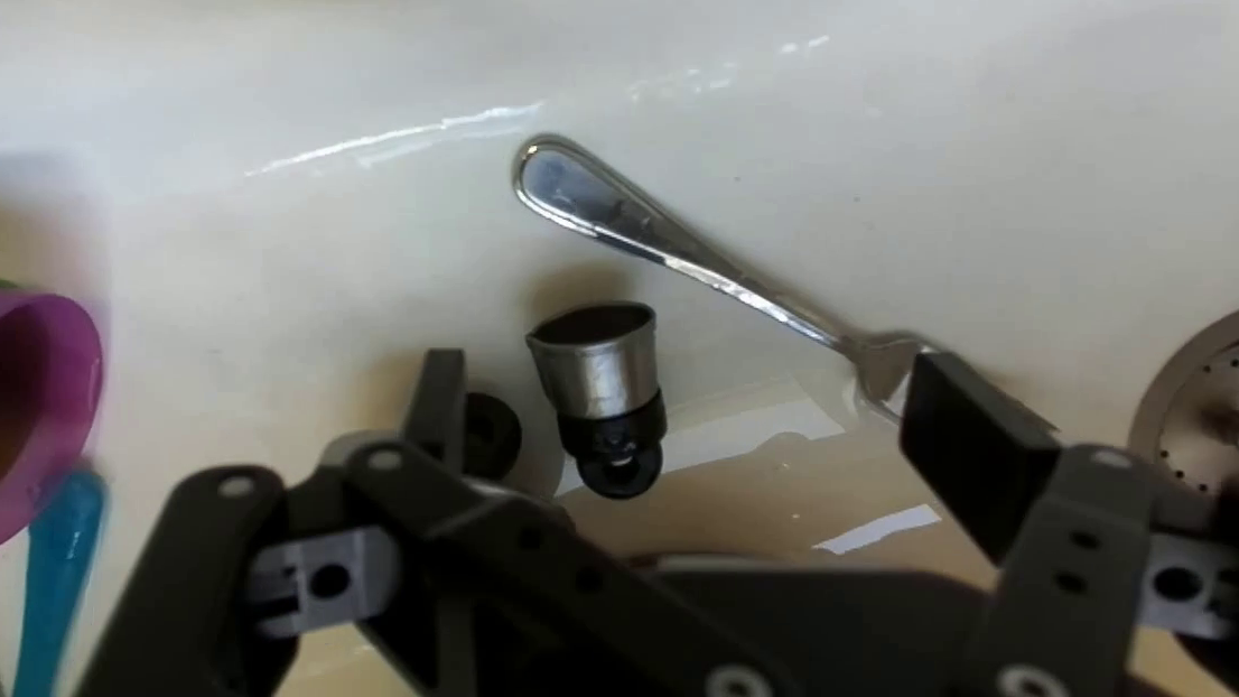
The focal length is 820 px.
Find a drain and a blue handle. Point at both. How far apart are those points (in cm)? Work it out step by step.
Drain: pixel (1189, 417), depth ≈ 29.8 cm
Blue handle: pixel (61, 574), depth ≈ 29.1 cm
Offset in the image plane ≈ 40.8 cm
Depth offset = 29.8 - 29.1 = 0.7 cm
Total distance = √(offset in the image plane² + depth offset²) = √(40.8² + 0.7²) = 40.8 cm
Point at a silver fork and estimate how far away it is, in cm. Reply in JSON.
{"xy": [702, 269], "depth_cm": 27.8}
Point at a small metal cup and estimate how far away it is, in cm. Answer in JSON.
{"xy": [595, 365], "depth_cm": 25.3}
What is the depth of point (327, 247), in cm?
27.5
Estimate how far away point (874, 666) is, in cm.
8.1
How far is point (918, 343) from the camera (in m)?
0.285
